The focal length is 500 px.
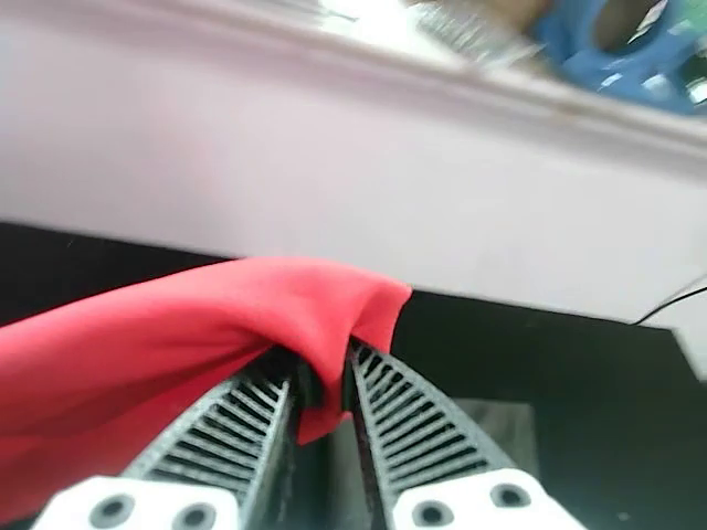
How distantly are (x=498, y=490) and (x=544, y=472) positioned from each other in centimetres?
42.0

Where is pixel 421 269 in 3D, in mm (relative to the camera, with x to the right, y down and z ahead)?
(61, 5, 545)

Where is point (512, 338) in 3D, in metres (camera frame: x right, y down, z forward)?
(0.159, 0.079, 0.542)

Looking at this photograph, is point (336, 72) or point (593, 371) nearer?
point (336, 72)

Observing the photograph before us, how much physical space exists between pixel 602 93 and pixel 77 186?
439 mm

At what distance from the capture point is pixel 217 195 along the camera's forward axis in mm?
457

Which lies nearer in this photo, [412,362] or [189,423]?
[189,423]

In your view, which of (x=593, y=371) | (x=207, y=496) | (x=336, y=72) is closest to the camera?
(x=207, y=496)

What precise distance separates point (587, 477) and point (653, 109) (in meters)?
0.319

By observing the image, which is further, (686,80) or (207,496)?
(686,80)

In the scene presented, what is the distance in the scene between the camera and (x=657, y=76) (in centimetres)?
37.0

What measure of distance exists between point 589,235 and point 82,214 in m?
0.496

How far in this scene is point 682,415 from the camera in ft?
1.732

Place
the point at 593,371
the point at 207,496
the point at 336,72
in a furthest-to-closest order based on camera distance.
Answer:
the point at 593,371, the point at 336,72, the point at 207,496

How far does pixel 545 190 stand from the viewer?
1.526 ft

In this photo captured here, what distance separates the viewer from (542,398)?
49.8 centimetres

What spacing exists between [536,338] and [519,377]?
6.2cm

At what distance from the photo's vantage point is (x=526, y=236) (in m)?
0.515

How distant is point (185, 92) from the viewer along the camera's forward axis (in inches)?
14.69

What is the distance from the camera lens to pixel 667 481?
0.470 m

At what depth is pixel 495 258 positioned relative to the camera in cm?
53.8

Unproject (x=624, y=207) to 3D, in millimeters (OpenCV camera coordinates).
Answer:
(249, -56, 482)

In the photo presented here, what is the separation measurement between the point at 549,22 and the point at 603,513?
0.402m
